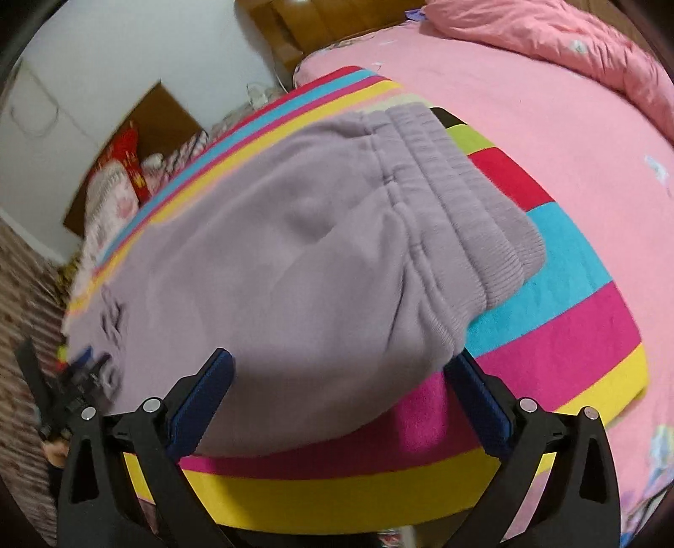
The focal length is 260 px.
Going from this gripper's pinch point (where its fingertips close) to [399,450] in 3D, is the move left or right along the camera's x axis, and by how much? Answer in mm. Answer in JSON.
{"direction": "right", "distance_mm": 27}

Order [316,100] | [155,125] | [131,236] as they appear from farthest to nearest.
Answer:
[155,125] > [131,236] > [316,100]

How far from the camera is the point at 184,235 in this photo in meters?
0.237

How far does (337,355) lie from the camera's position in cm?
10.5

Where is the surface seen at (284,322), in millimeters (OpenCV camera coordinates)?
(-26, 21, 121)

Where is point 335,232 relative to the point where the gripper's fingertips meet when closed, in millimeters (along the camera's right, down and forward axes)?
(-3, -61, 3)

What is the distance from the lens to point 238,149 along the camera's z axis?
0.330 metres

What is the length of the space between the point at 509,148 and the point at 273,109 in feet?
1.230

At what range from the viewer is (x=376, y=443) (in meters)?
0.103

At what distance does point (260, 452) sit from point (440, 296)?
0.389 feet

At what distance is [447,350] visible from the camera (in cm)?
8.8

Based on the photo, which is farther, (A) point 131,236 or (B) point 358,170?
(A) point 131,236

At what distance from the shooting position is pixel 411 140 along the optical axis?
5.97 inches

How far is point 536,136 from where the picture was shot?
0.243 metres

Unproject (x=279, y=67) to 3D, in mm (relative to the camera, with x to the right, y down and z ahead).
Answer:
(-335, -1201, 1089)

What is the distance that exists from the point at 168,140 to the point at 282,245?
1673mm

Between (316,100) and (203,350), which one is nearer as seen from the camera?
(203,350)

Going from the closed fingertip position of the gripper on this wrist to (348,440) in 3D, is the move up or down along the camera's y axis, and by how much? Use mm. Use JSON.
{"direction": "down", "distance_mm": 41}

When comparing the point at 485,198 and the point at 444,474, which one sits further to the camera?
the point at 485,198

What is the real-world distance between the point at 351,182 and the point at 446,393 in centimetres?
12.7

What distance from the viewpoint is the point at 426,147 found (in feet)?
0.473

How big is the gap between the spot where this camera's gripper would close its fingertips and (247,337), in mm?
50

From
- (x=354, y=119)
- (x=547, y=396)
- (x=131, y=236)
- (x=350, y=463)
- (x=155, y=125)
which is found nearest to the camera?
(x=547, y=396)

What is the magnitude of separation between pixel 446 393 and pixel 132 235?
583 mm

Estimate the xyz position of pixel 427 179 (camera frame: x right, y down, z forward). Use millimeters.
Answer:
(49, -55, 131)

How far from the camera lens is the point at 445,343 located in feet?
0.291

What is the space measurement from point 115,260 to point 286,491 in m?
0.572
